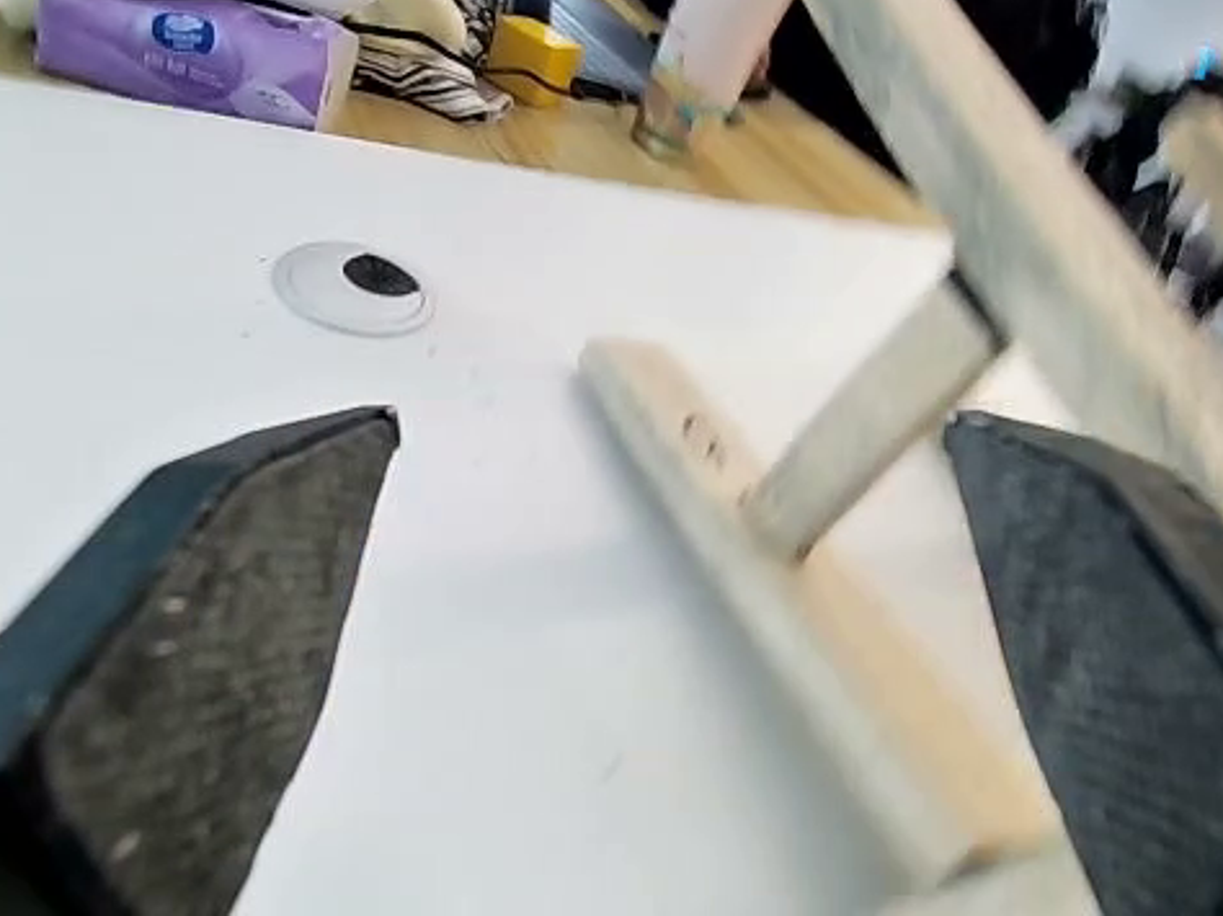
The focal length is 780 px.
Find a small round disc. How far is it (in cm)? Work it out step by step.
Position in the image: (344, 285)
Endpoints: (279, 260), (427, 319)
Span in pixels = √((427 - 279)² + (319 - 260)²) = 159 px
Physical span ≈ 6.1 cm
Distance from the camera = focal length · physical span / span in pixels = 780 · 6.1 / 159 = 29.9 cm
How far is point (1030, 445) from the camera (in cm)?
8.3
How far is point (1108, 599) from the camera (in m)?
0.066
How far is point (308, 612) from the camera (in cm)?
7.7
